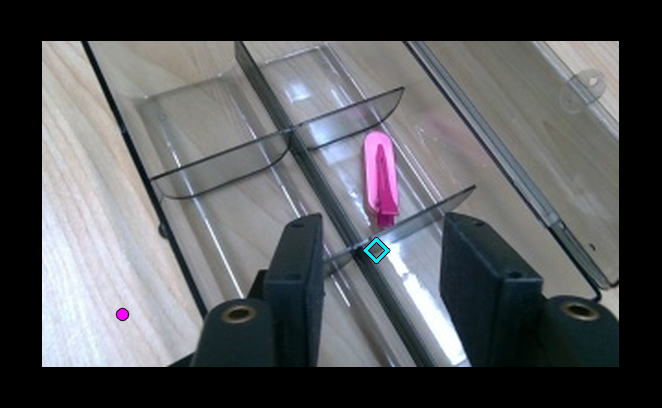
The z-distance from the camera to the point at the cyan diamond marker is 7.0 inches.
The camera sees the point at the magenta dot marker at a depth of 6.3 inches.
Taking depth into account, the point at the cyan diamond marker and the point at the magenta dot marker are 4.2 inches apart.
